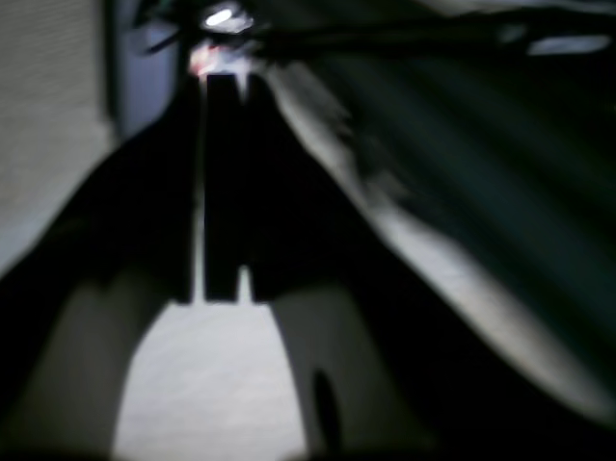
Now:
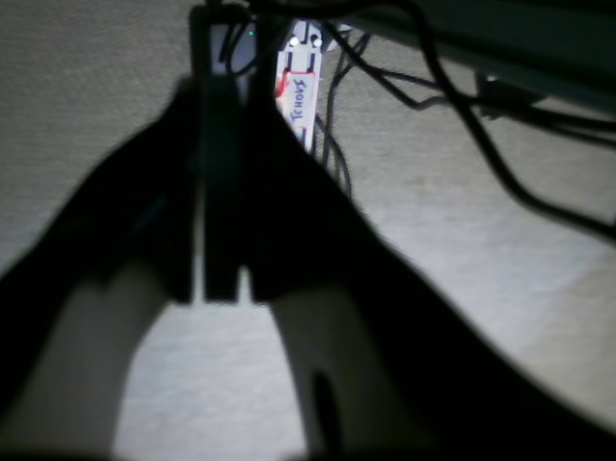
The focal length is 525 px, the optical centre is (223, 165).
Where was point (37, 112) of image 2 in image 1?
out of view
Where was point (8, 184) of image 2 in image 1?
out of view
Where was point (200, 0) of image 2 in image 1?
out of view
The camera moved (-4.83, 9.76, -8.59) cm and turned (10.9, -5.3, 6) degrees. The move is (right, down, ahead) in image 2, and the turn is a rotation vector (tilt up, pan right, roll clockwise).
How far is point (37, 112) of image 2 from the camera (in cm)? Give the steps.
In image 1: out of view, so can't triangulate
Depth ≈ 64.5 cm
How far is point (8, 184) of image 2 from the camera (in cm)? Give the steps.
In image 1: out of view, so can't triangulate
Depth ≈ 67.1 cm
